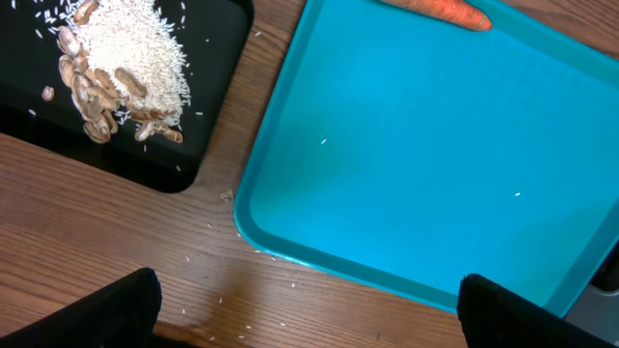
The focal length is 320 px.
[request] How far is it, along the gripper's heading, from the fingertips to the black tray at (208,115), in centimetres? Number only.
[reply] 22.1
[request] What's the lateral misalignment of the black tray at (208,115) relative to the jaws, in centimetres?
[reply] left: 9.7
